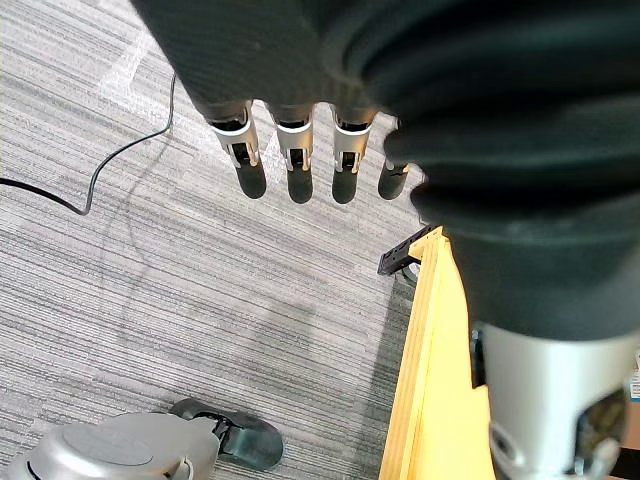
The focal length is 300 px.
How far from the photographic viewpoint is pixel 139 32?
695 millimetres

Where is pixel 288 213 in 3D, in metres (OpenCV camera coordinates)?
(-0.085, -0.073, 0.649)

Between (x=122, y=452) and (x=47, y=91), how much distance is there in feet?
2.35

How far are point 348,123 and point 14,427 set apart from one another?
61.5 cm

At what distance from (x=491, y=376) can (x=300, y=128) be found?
0.14 metres

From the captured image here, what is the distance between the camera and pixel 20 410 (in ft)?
1.40

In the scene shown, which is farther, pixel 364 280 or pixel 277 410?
pixel 364 280

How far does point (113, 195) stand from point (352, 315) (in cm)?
50.9

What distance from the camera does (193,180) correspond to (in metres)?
0.62

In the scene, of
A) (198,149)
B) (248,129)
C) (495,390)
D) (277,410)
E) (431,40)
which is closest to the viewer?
(431,40)

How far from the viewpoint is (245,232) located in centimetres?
60.6

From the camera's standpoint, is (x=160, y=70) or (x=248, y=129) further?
(x=160, y=70)

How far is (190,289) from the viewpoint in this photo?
0.54m

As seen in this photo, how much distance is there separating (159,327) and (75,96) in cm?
49.3

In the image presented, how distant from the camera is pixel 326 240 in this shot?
0.66 metres

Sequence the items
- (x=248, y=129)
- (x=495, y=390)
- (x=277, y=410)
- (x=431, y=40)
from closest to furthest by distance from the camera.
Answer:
(x=431, y=40)
(x=495, y=390)
(x=248, y=129)
(x=277, y=410)

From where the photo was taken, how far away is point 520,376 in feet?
0.20

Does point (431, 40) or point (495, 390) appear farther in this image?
point (495, 390)

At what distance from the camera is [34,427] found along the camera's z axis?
42.9cm

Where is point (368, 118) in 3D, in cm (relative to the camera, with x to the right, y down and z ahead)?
(1.8, -5.8, 13.6)

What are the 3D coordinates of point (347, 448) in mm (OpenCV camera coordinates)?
(34, 360, 544)

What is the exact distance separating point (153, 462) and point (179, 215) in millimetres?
462

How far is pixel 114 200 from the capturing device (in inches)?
22.25
